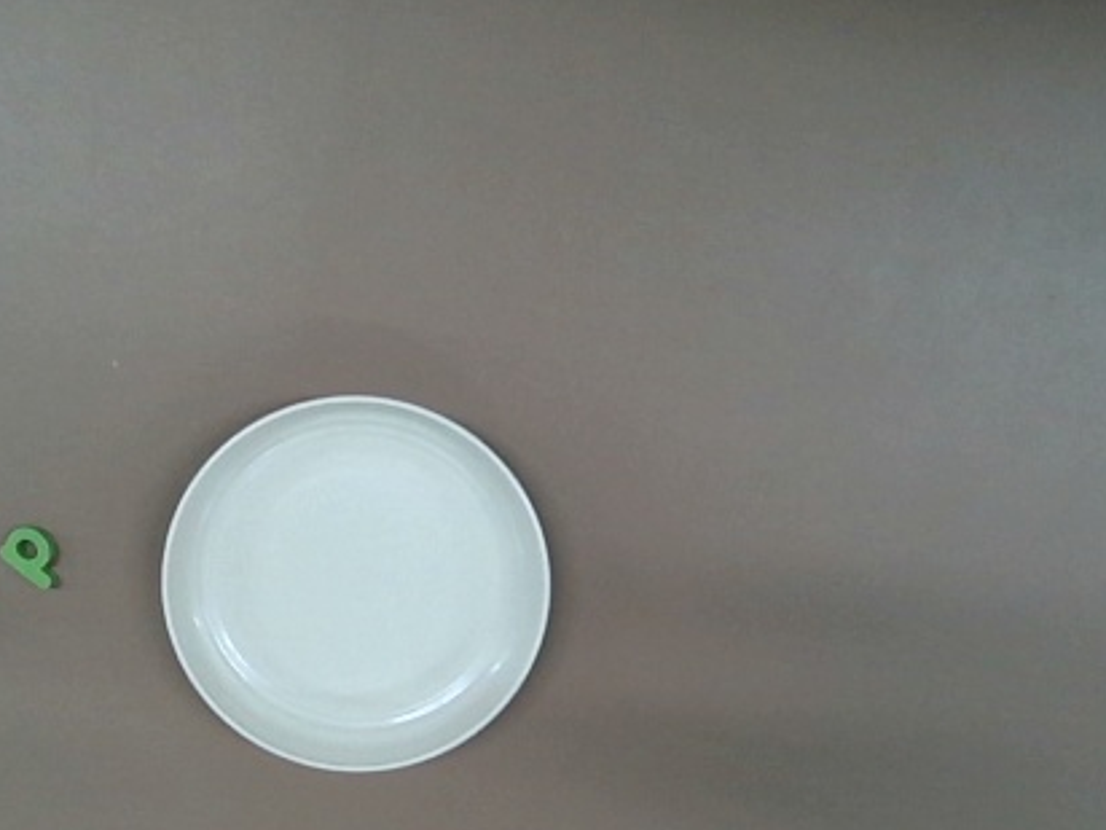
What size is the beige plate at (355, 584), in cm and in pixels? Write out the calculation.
Physical span ≈ 19.9 cm
Opposite edges: (162, 584), (551, 584)
Span in pixels = 551 - 162 = 389 px
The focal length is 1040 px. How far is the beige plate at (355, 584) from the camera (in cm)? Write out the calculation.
Distance = focal length · physical span / span in pixels = 1040 · 19.9 / 389 = 53.2 cm
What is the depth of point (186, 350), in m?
0.531
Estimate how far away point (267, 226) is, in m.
0.519
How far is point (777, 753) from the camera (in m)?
0.571
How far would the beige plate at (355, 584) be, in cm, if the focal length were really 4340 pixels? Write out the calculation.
Distance = focal length · physical span / span in pixels = 4340 · 19.9 / 389 = 222.0 cm
